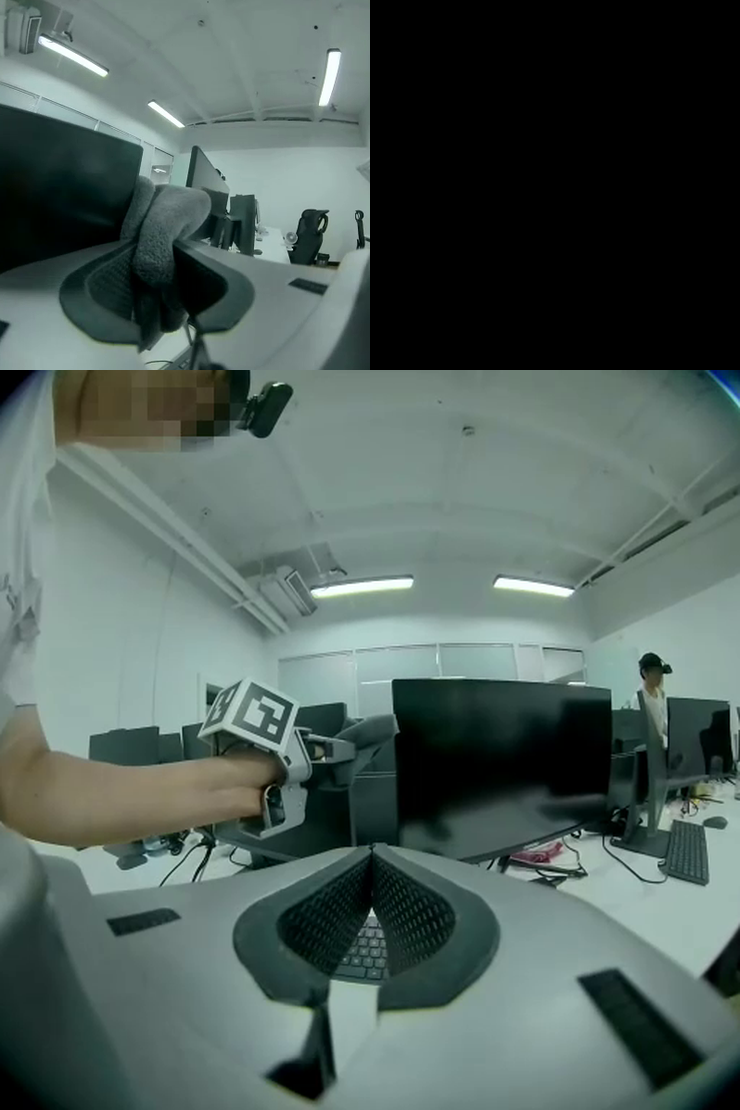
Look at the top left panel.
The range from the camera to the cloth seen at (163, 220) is 0.10m.
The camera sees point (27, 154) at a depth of 0.05m.
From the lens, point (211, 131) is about 4.20m away.
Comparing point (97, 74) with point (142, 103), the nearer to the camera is point (97, 74).
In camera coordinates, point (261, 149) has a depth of 3.44m.
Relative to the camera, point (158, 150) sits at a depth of 3.86m.
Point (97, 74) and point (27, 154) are 3.44m apart.
